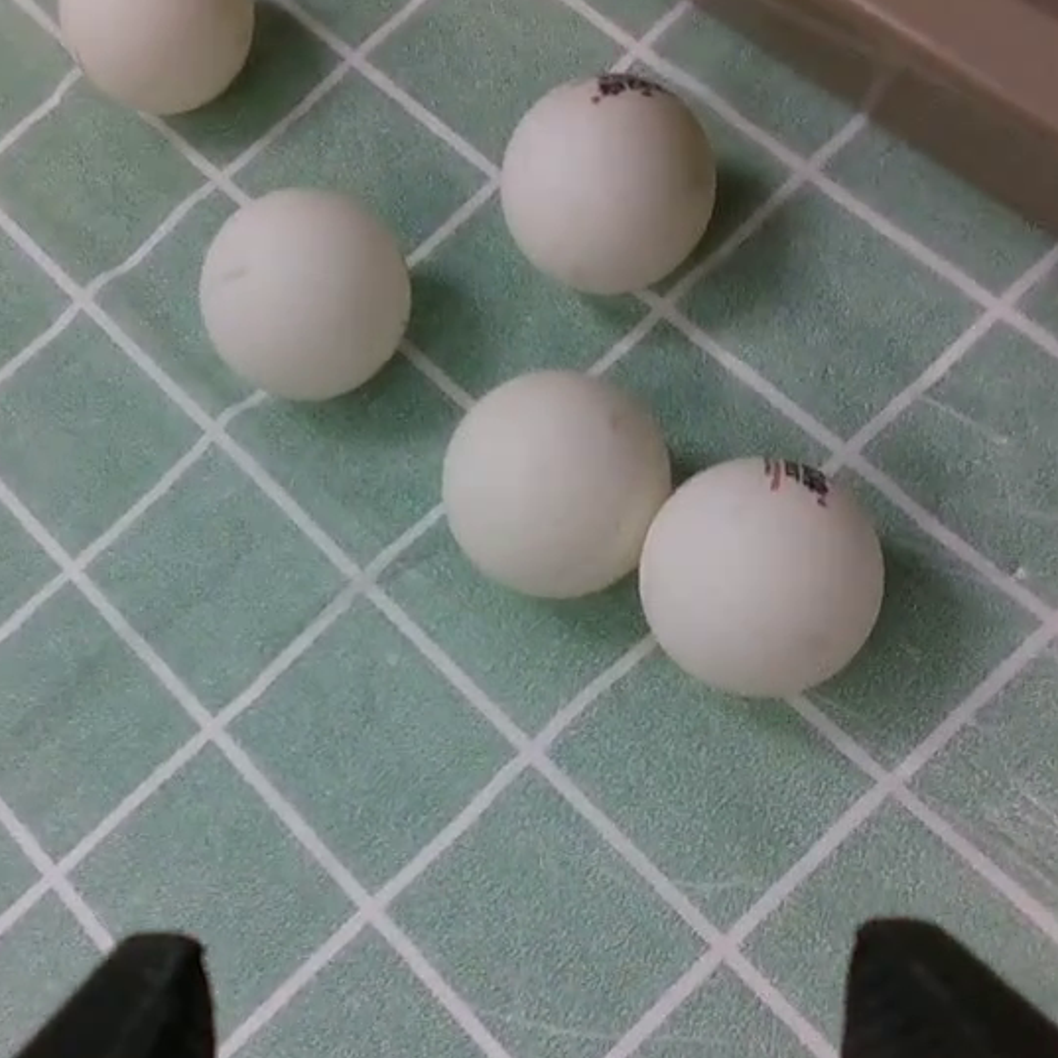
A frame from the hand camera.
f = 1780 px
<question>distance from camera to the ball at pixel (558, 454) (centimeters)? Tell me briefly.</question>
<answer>Depth: 29.9 cm.</answer>
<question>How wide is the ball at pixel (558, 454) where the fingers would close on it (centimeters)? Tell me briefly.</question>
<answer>Just about 3.7 cm.</answer>
